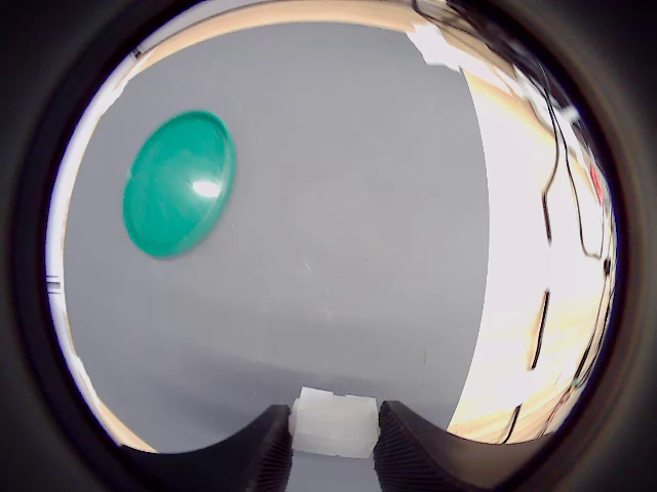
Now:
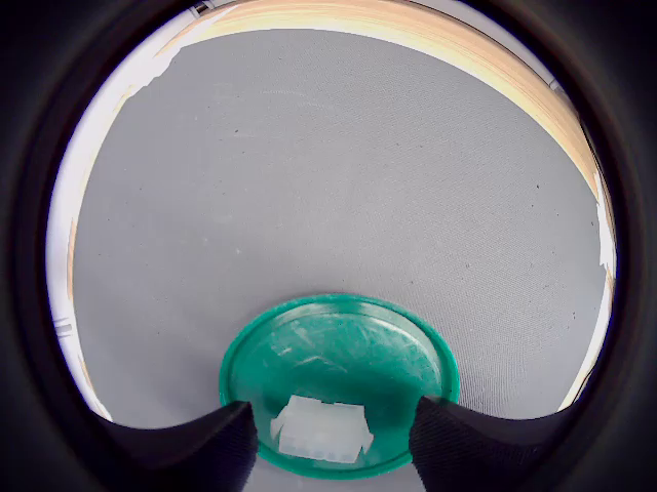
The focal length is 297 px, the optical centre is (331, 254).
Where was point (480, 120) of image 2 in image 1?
[254, 44]
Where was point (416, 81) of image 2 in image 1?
[223, 47]
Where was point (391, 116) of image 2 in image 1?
[207, 65]
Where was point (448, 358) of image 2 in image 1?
[220, 125]
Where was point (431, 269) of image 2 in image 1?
[215, 101]
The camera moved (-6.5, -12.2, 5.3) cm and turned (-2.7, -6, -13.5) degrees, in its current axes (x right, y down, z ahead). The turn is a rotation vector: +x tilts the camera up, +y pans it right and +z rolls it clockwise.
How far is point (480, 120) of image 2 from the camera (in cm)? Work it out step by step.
Same point in image 1: (254, 44)
Lens distortion: too large to triangulate
Depth by eye ≈ 8.7 cm
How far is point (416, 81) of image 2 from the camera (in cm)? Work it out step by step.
Same point in image 1: (223, 47)
Lens distortion: too large to triangulate
Depth by eye ≈ 9.0 cm
